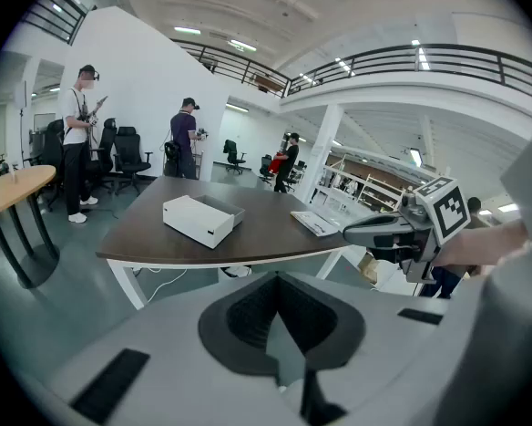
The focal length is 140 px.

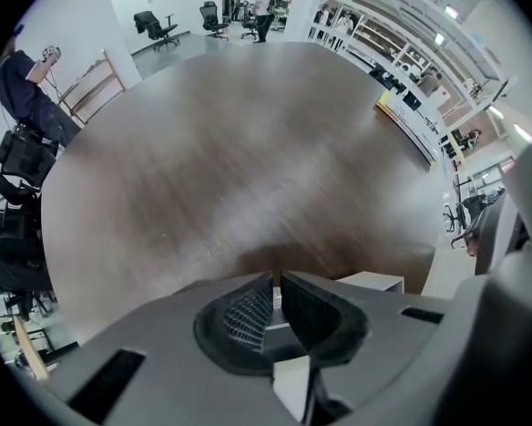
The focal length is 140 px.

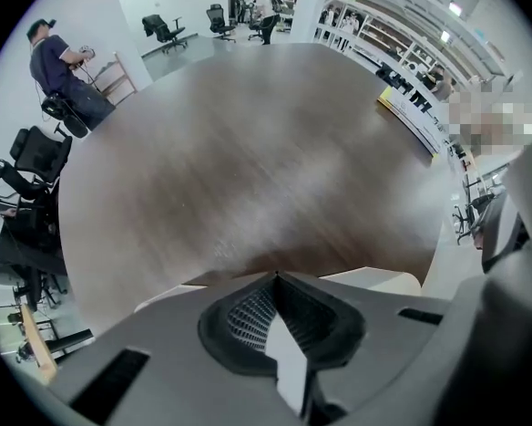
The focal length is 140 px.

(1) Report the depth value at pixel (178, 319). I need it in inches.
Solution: 1.9 in
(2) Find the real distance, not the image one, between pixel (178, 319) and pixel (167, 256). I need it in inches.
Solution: 5.3 in
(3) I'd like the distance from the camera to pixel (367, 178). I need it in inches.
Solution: 7.7 in
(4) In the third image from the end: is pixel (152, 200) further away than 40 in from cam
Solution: no
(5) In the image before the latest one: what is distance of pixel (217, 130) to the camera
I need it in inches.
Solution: 7.0 in
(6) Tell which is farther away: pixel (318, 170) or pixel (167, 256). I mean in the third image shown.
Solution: pixel (318, 170)
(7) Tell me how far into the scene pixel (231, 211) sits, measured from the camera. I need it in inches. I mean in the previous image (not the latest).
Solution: 6.2 in
